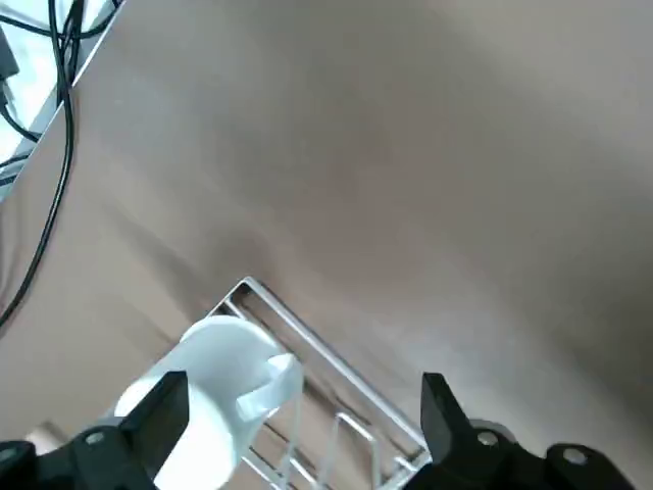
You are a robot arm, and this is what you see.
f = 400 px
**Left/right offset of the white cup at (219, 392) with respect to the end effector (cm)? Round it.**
Roughly 4 centimetres to the left.

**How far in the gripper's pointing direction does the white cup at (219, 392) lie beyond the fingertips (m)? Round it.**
Estimated 0.03 metres.

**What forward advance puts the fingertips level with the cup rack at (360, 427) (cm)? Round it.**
The cup rack at (360, 427) is 18 centimetres ahead.

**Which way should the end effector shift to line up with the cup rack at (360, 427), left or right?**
From what I can see, right.

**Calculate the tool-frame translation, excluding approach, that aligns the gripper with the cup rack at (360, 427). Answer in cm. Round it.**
The gripper should go 3 centimetres to the right and 13 centimetres down.

